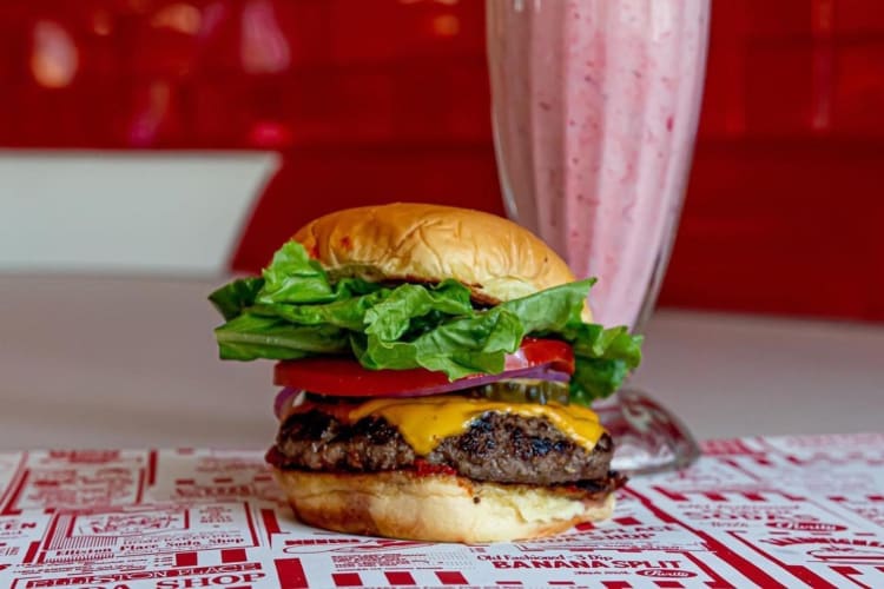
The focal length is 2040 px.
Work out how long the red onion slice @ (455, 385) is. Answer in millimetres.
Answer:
100 mm
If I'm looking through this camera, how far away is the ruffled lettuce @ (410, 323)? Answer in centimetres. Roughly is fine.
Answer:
65 cm
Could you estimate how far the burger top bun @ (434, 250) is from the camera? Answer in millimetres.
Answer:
653 mm
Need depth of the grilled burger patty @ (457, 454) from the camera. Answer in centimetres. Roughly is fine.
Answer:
65 cm
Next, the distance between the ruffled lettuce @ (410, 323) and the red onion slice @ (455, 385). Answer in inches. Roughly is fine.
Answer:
1 in
